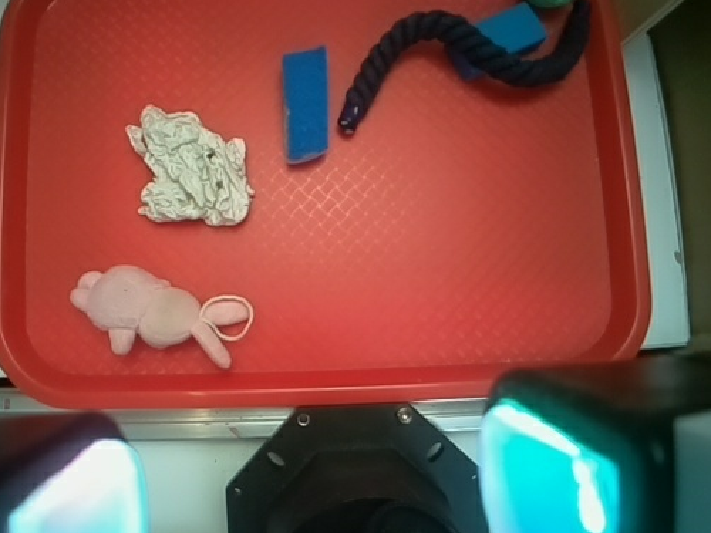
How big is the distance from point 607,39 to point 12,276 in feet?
1.391

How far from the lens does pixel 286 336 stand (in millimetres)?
286

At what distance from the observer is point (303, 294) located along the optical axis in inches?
11.41

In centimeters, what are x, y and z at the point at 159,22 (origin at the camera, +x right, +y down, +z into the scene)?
(-13.0, -16.4, 29.9)

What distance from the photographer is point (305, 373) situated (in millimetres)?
285

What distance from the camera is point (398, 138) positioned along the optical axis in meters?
0.307

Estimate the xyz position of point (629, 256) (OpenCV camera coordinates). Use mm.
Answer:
(179, -7, 311)

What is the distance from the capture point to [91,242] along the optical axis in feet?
0.915

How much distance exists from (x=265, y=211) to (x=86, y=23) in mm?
180

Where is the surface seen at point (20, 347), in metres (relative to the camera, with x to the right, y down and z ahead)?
(-0.205, 0.050, 0.265)

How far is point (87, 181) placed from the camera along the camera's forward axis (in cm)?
28.3

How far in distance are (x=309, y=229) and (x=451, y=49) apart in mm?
151

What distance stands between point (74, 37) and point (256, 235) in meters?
0.185

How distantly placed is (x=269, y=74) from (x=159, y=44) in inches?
3.00

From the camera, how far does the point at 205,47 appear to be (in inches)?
11.82

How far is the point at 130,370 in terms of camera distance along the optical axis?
0.275 m

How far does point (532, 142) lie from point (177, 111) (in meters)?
0.235

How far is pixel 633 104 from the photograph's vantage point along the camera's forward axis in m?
0.345
